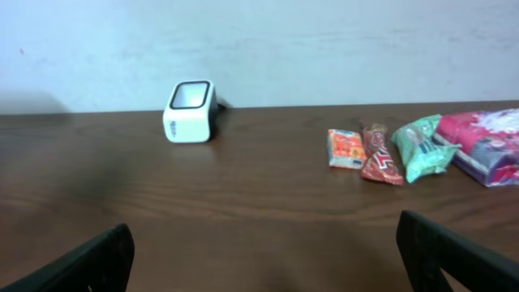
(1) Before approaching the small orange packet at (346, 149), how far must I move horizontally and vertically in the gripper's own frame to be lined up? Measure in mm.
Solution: 132 right, 99 down
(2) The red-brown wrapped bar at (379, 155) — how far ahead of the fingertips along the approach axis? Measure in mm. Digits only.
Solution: 262
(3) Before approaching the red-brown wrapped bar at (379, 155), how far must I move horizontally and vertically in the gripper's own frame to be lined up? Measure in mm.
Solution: 171 right, 97 down
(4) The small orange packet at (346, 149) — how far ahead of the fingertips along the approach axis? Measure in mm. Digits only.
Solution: 284
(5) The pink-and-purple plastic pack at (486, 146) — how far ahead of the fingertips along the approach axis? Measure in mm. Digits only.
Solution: 227
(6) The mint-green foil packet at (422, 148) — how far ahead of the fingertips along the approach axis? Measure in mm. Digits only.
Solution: 259
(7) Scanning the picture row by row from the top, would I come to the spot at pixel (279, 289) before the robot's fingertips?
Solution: no
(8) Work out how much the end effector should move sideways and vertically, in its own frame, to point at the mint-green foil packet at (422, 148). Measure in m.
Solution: 0.229 right, 0.084 down
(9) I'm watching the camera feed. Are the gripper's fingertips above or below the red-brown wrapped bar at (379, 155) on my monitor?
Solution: below
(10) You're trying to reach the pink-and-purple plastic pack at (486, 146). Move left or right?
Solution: right
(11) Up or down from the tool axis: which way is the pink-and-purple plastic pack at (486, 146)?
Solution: down
